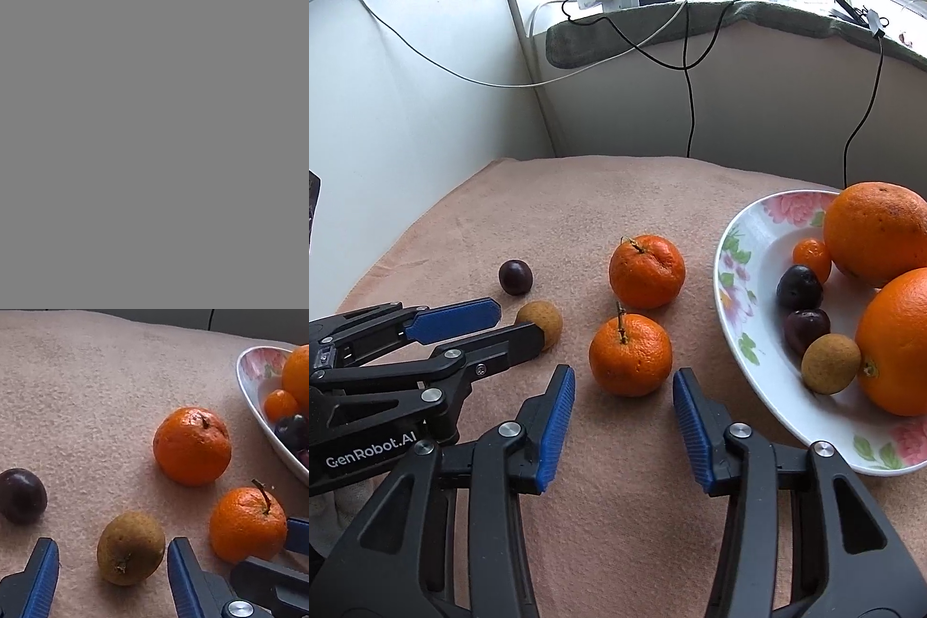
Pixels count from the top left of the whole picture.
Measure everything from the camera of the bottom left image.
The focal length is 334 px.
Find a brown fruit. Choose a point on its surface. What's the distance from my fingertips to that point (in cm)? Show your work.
Where the fingertips would meet: pixel (114, 548), depth ~ 13.1 cm
Brown fruit: pixel (131, 555), depth ~ 12.0 cm
Ahead = object depth - fingertip depth = 12.0 - 13.1 = -1.1 cm
Right of the fingertips ~ 0.6 cm
Down from the fingertips ~ 0.0 cm
Distance = sqrt(ahead**2 + right**2 + down**2) = sqrt((-1.1)**2 + 0.6**2 + 0.0**2) = 1.3 cm
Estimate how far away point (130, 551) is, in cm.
12.0
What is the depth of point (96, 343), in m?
0.244
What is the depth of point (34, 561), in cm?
10.5
